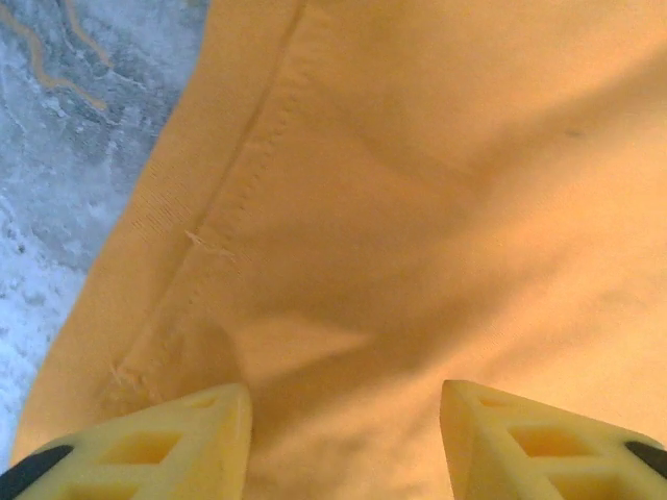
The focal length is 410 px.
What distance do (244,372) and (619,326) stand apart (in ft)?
0.352

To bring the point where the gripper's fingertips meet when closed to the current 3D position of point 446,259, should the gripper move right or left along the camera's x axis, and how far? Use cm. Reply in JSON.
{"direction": "right", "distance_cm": 2.6}

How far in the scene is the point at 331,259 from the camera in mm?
99

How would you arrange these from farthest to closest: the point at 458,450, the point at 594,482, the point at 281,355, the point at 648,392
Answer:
the point at 648,392 → the point at 281,355 → the point at 458,450 → the point at 594,482

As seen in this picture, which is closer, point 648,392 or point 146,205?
point 146,205

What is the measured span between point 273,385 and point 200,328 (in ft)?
0.076

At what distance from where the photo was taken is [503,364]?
0.115 m

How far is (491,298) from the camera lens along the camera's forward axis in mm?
110

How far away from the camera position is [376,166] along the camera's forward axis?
3.82 inches

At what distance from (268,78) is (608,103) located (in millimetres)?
87

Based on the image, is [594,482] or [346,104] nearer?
[594,482]

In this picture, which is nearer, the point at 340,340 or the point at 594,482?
the point at 594,482

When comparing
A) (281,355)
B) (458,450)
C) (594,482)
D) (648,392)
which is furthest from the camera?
(648,392)

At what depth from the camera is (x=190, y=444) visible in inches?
2.53

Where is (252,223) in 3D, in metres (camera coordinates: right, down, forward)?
(-0.020, -0.006, 0.094)

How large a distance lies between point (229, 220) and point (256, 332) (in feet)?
0.092

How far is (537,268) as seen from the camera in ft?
0.362

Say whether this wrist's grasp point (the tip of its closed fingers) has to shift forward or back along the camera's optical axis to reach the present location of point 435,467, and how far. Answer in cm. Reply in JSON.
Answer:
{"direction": "forward", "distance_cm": 2.5}

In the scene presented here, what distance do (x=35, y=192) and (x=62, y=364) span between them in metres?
0.039

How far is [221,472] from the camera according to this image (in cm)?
7.3

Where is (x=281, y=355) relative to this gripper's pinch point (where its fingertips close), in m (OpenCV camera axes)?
(-0.015, -0.009, 0.008)

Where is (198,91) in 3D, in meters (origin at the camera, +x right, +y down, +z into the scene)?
(-0.030, -0.034, 0.086)

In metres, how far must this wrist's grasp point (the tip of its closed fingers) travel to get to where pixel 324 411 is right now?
0.018

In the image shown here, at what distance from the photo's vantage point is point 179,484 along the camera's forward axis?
0.056 metres

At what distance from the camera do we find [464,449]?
7.7 cm

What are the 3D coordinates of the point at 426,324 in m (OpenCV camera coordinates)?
(0.023, 0.020, 0.108)

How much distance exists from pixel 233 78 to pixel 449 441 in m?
0.090
